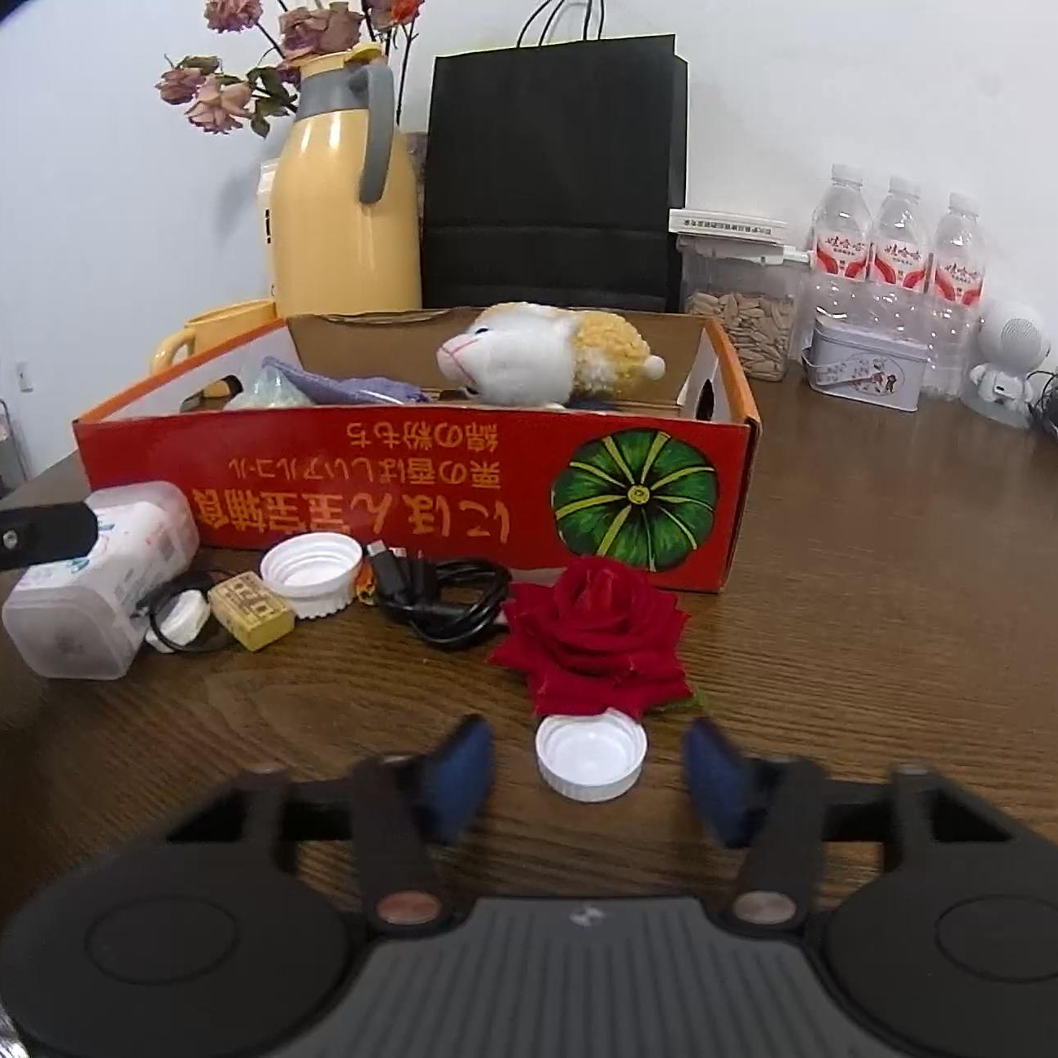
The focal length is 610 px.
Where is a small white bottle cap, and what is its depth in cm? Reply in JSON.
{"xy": [589, 758], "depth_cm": 15.6}
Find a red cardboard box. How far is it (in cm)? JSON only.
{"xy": [649, 483], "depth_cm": 20.7}
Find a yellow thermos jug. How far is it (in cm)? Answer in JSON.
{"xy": [345, 233], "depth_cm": 40.8}
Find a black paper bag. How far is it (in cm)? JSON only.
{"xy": [557, 148], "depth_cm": 45.2}
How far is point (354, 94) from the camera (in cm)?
35.2
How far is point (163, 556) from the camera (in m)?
0.20
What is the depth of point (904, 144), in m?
0.43
